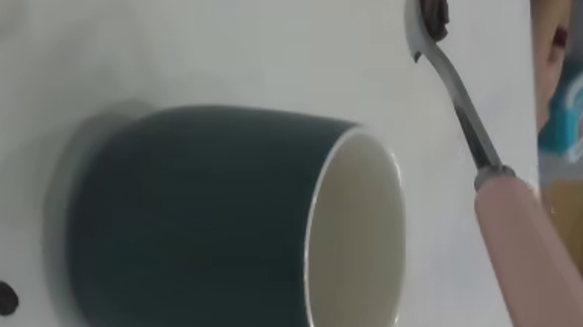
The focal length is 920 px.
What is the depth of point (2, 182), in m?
0.29
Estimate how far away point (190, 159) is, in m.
0.29
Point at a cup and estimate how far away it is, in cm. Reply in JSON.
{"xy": [233, 241], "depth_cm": 27.4}
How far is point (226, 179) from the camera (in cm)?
28.2
